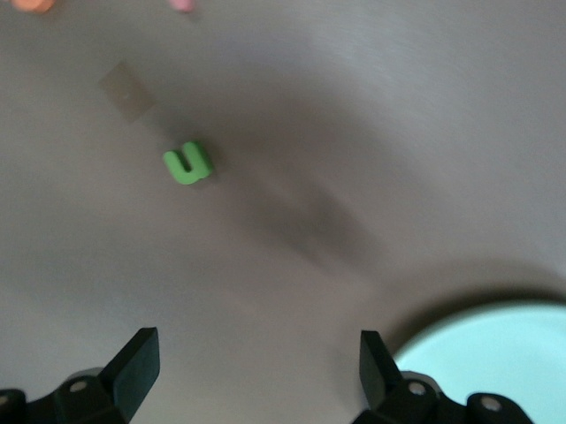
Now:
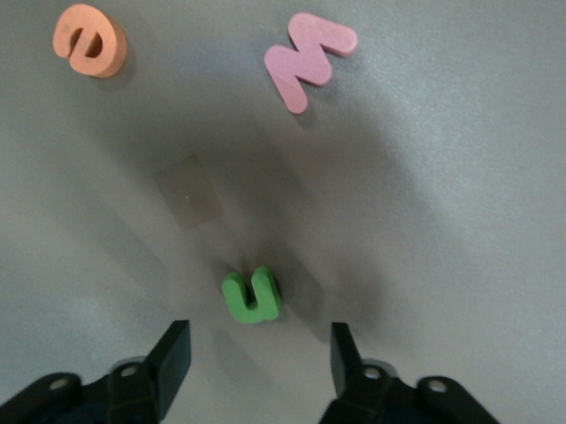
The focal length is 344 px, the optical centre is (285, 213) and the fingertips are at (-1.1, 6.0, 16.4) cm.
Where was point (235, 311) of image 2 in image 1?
[177, 175]
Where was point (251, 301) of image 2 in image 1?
[190, 168]
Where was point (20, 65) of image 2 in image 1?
out of view
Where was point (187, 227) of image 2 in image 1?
[133, 119]
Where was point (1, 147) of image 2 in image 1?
out of view
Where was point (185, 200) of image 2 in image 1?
[126, 99]
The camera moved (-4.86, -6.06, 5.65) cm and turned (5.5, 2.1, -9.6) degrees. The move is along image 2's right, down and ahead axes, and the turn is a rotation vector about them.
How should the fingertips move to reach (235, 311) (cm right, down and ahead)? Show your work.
Match in image 1: (177, 175)
Lens distortion: small
With the camera's turn undone = (177, 175) rotated by (-5.5, -2.1, 9.6) degrees = (169, 189)
Shift in y = 189 - 311 = -122 px
Pixels from centre = 189 - 213 = -24 px
Depth = (focal length * move down - pixels from centre * move ahead) / shift = (344 * (-6.06) - (-24) * 5.65) / (-122) = (-2084.64 - (-135.6)) / (-122) = -1949.04 / (-122) = 16.0 cm
Right of the camera = (x - centre x) * depth / focal length = (235 - 285) * 16.0 / 344 = -2.3 cm
Down from the camera = (y - centre y) * depth / focal length = (311 - 213) * 16.0 / 344 = 4.6 cm
From the fingertips = (right, down, depth) - fingertips = (-2.3, 4.6, 16.0) - (-1.1, 6.0, 16.4) = (-1.2, -1.4, -0.4) cm
Between the fingers? maybe
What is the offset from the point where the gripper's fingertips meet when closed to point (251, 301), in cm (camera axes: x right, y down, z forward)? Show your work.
Match in image 1: (190, 168)
Lens distortion: small
With the camera's turn undone = (190, 168) rotated by (-5.5, -2.1, 9.6) degrees = (183, 185)
Shift in y = 185 - 301 = -116 px
Pixels from centre = 185 - 213 = -28 px
Depth = (focal length * move down - pixels from centre * move ahead) / shift = (344 * (-6.06) - (-28) * 5.65) / (-116) = (-2084.64 - (-158.2)) / (-116) = -1926.44 / (-116) = 16.6 cm
Right of the camera = (x - centre x) * depth / focal length = (251 - 285) * 16.6 / 344 = -1.6 cm
Down from the camera = (y - centre y) * depth / focal length = (301 - 213) * 16.6 / 344 = 4.2 cm
From the fingertips = (right, down, depth) - fingertips = (-1.6, 4.2, 16.6) - (-1.1, 6.0, 16.4) = (-0.5, -1.8, 0.2) cm
Between the fingers? maybe
